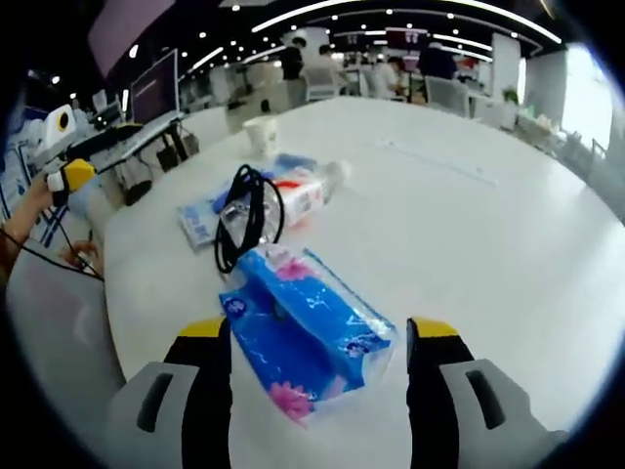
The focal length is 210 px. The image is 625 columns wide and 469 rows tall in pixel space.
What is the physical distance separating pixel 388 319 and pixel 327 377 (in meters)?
0.069

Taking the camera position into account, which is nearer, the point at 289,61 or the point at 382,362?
the point at 382,362

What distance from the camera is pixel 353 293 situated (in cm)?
17.2

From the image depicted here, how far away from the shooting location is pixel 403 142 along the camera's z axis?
40.1cm

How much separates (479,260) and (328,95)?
116.30 inches

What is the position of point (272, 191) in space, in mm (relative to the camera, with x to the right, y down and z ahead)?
(-45, -42, 212)

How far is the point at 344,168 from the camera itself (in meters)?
0.262

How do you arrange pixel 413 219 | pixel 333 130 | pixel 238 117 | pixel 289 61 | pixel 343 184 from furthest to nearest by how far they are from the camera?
pixel 238 117 > pixel 289 61 > pixel 333 130 > pixel 343 184 > pixel 413 219

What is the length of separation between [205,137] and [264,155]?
167.9 cm

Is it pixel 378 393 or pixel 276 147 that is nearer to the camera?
pixel 378 393

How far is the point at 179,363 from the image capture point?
57mm

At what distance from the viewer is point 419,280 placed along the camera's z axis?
171 millimetres

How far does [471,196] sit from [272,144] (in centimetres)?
37.3

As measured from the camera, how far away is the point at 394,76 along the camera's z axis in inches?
68.96

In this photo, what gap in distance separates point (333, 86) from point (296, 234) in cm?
290.4

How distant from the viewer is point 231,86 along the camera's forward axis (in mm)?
3984

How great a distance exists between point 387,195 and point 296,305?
0.636ft

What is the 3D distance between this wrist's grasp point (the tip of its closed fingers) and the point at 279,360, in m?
0.054

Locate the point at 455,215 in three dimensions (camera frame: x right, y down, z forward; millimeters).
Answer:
(180, -20, 223)

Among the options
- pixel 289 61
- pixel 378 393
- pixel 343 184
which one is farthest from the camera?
pixel 289 61

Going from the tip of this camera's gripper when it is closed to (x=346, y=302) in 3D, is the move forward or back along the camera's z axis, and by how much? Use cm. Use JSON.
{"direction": "forward", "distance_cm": 3.3}

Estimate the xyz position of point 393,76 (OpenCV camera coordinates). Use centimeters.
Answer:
(87.3, -174.7, 175.2)

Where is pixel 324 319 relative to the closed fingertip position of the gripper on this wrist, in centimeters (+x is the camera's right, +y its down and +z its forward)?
(-0.5, 1.1, 1.8)

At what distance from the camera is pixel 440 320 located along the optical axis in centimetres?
14.0

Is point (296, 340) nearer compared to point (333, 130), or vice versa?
point (296, 340)

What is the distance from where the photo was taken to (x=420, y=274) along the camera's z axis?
0.176 metres

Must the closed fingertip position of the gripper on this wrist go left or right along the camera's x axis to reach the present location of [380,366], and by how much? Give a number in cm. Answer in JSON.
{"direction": "right", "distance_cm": 3.6}
